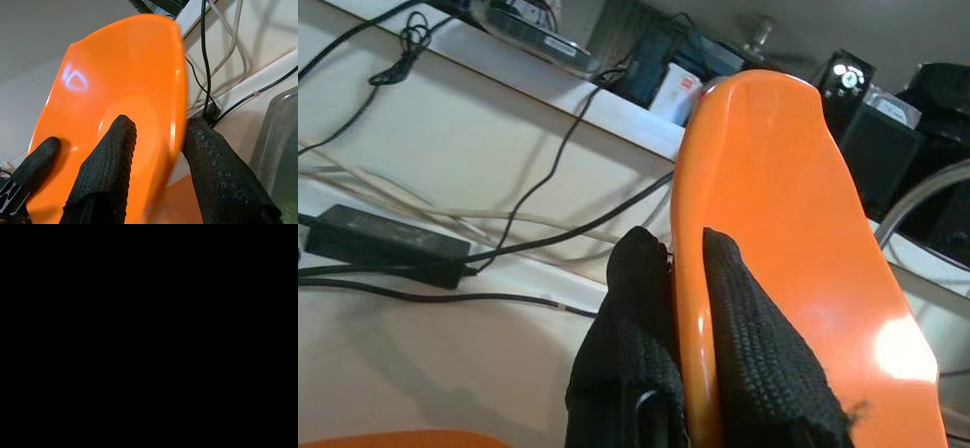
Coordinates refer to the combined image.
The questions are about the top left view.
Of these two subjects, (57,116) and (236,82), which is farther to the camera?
(236,82)

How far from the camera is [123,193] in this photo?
0.210 ft

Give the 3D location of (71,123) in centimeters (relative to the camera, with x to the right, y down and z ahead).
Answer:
(-9.9, 1.7, 23.9)

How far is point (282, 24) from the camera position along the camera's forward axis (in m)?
0.31

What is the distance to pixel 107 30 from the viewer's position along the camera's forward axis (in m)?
0.18

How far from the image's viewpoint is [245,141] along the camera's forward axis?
0.30m

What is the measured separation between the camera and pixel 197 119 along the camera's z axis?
0.298ft

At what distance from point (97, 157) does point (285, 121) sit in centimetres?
28.9

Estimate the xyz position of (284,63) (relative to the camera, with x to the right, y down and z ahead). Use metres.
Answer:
(0.248, -0.086, 0.331)

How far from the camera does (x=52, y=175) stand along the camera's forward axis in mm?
209

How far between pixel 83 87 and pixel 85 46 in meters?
0.05

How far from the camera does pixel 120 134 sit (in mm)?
78

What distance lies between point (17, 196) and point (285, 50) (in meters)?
0.45

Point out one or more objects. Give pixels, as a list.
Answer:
- bowl (117, 80)

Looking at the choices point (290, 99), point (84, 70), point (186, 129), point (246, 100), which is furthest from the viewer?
point (246, 100)

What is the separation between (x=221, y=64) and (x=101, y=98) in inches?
9.58

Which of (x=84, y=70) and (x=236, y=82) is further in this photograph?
(x=236, y=82)

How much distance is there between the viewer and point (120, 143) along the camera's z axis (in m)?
0.07
